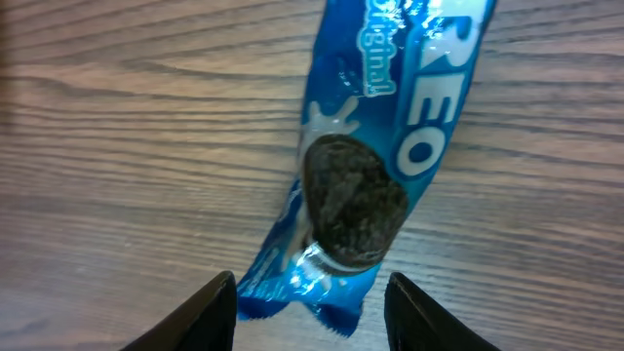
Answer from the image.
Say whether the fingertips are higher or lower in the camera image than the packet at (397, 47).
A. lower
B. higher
A.
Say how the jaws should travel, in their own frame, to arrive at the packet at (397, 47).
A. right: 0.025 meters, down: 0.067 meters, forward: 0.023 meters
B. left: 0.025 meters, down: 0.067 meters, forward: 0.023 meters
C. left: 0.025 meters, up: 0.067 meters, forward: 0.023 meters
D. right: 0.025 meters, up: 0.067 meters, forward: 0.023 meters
D.
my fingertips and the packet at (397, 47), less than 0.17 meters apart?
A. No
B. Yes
B.
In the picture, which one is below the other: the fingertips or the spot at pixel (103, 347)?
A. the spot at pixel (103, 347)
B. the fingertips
A.
